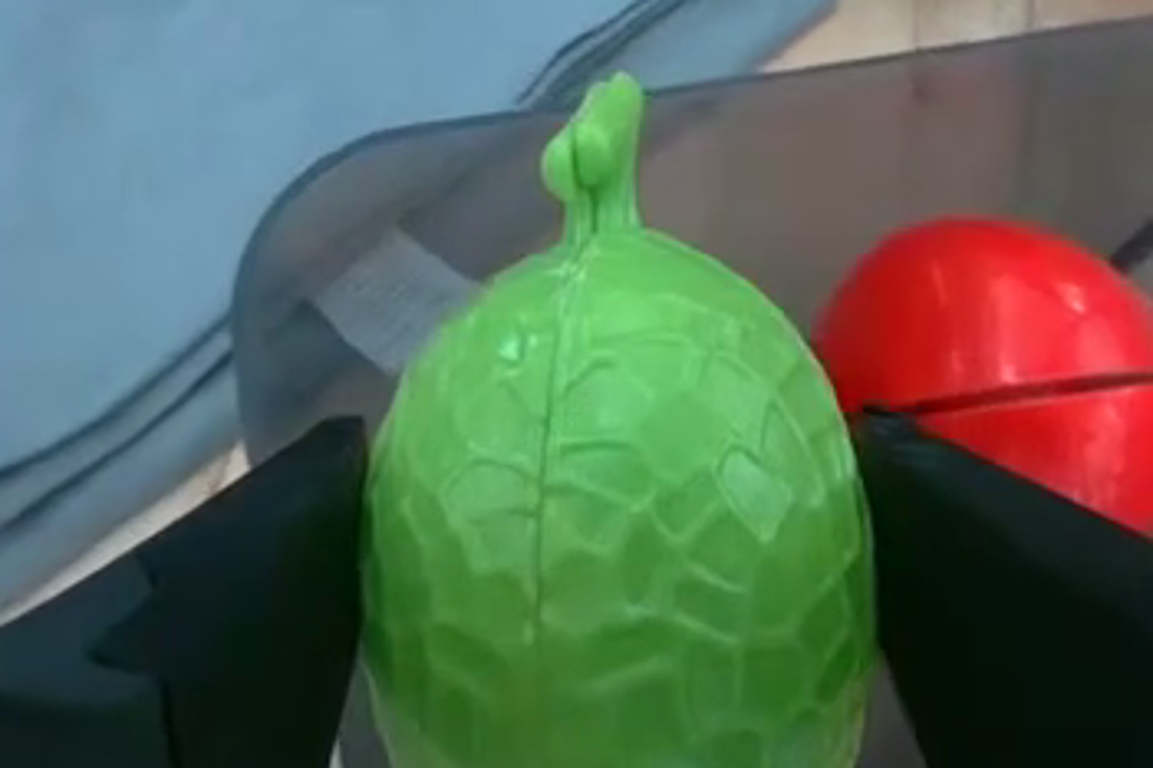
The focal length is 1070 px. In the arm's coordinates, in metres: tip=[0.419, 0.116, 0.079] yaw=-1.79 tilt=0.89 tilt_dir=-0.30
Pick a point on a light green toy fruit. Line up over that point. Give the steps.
Light green toy fruit: at (620, 568)
Going straight down, the gripper lands at: (603, 464)
Gap right in the image ≈ -0.004 m
Gap up in the image ≈ -0.018 m
Image right, in the arm's axes = (cos(yaw), sin(yaw)) = (cos(-1.79), sin(-1.79)) = (-0.217, -0.976)
Image up, in the arm's axes = (-sin(yaw), cos(yaw)) = (0.976, -0.217)
Move = gap right · image right + gap up · image up = -0.004 · (-0.217, -0.976) + (-0.018) · (0.976, -0.217) = (-0.017, 0.008) m
Target = tip + move = (0.419, 0.116) + (-0.017, 0.008) = (0.402, 0.124) m
Distance to move = √((-0.017)² + 0.008²) = 0.019 m
Lined up before moving (within 0.02 m)? 0.019 < 0.02, so yes
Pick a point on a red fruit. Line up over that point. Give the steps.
Red fruit: at (989, 334)
Going straight down, the gripper lands at: (603, 464)
Gap right in the image ≈ 0.063 m
Gap up in the image ≈ 0.033 m
Image right, in the arm's axes = (cos(yaw), sin(yaw)) = (cos(-1.79), sin(-1.79)) = (-0.217, -0.976)
Image up, in the arm's axes = (-sin(yaw), cos(yaw)) = (0.976, -0.217)
Move = gap right · image right + gap up · image up = 0.063 · (-0.217, -0.976) + 0.033 · (0.976, -0.217) = (0.019, -0.069) m
Target = tip + move = (0.419, 0.116) + (0.019, -0.069) = (0.438, 0.047) m
Distance to move = √(0.019² + (-0.069)²) = 0.072 m
Lined up before moving (within 0.02 m)? 0.072 ≥ 0.02, so no
